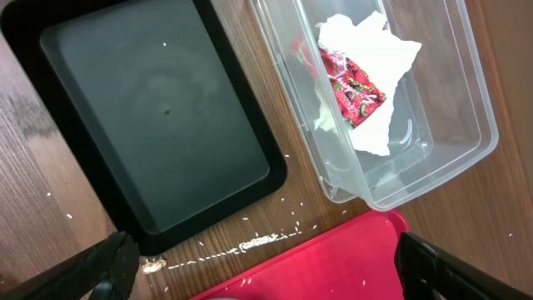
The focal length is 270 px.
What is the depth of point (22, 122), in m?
0.277
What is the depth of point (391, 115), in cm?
36.8
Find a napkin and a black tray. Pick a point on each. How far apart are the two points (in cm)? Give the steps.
Napkin: at (379, 50), depth: about 33.7 cm
Black tray: at (158, 125), depth: about 30.9 cm
Difference in the image plane: about 28.2 cm
Depth difference = 33.7 - 30.9 = 2.8 cm
Distance = sqrt(difference in the image plane^2 + depth difference^2) = sqrt(28.2^2 + 2.8^2) = 28.3 cm
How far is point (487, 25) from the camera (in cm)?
43.4
